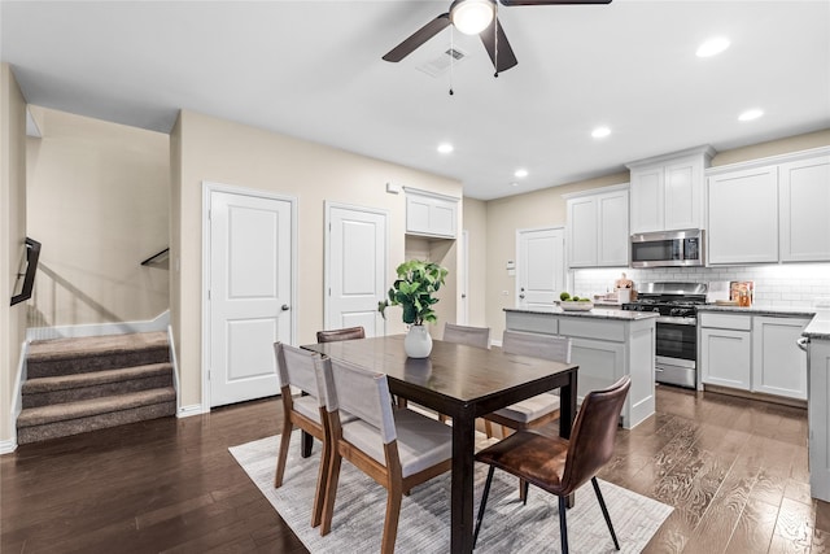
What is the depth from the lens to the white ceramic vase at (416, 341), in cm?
230.7
